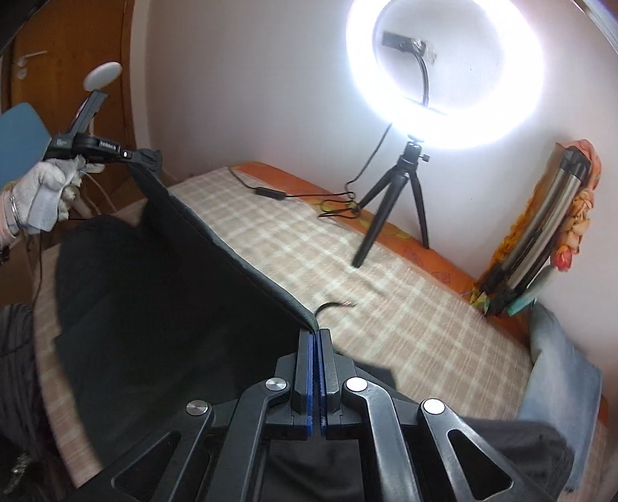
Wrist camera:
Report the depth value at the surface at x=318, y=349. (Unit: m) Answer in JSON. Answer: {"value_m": 0.099}
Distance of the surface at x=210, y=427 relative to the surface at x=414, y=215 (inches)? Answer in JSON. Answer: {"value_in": 18.2}
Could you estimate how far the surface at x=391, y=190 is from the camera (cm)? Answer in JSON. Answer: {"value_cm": 35.3}
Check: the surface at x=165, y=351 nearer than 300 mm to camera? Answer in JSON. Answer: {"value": true}
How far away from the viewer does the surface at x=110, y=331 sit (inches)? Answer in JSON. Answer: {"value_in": 8.7}
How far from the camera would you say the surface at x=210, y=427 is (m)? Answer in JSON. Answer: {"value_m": 0.056}
